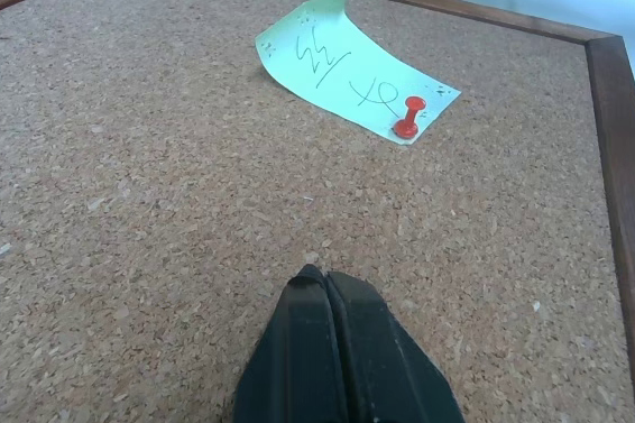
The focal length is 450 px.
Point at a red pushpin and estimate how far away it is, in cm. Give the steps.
Pixel: (411, 119)
Edge pixels: (401, 137), (420, 97)
Size in the image = √((420 − 401)² + (137 − 97)²) = 44 px
Physical size ≈ 1.4 cm
Depth = focal length × physical size / size in the image = 450 × 1.4 / 44 = 14.3 cm
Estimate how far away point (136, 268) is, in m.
0.108
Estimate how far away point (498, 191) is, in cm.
14.0
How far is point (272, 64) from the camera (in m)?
0.172
